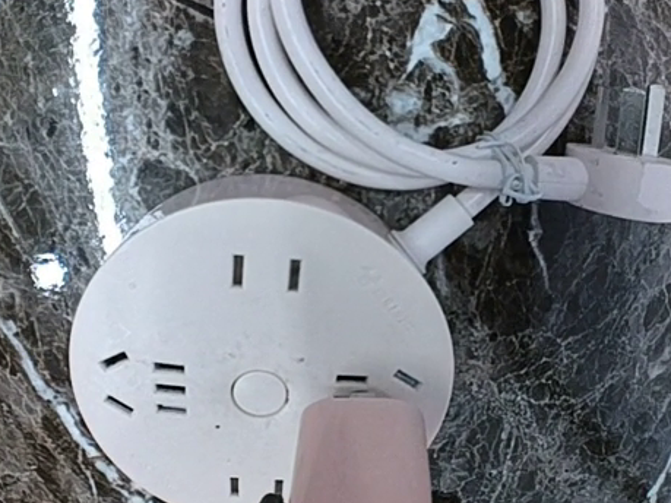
**From this vantage point, how far off is the round socket at (199, 351), in centimetres? Round it. Tell me briefly.**
11 centimetres.

**Do you think the surface at (250, 240) or the surface at (567, 331) is closer to the camera? Answer in a sentence.**
I'd say the surface at (250, 240).

**Estimate depth: the pink plug at (355, 489). Report lengths in centimetres. Round it. Tell me briefly.**
Maybe 8 centimetres.

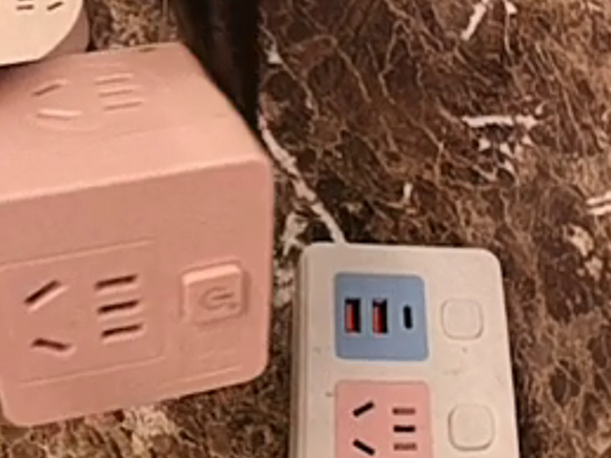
**From this vantage point, how far off is the pink cube at (107, 232), in centimetres? Round it. Tell me briefly.**
14 centimetres.

**Do you think the surface at (319, 341) or the surface at (352, 90) is closer to the camera? Answer in a sentence.**
I'd say the surface at (319, 341).

**Estimate depth: the surface at (402, 12). Report lengths in centimetres. Round it. Tell me briefly.**
Maybe 41 centimetres.

